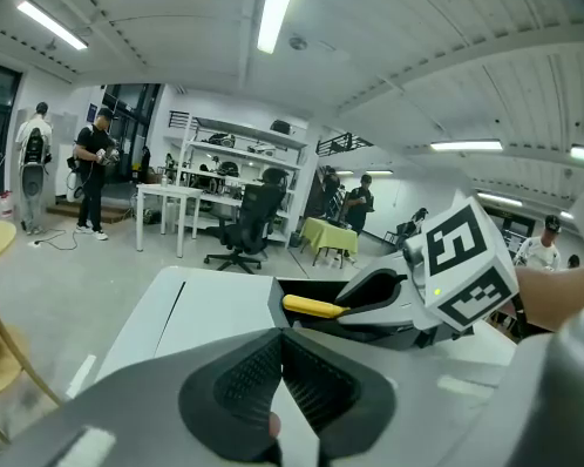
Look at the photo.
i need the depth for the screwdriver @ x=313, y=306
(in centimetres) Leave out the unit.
21.3
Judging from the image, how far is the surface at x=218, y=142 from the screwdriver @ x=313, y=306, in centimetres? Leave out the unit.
291.8
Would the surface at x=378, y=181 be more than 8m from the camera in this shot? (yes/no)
no
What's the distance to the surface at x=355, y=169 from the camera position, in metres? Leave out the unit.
5.808
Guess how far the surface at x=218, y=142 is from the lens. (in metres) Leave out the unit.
2.444
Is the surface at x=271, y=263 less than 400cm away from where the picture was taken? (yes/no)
yes
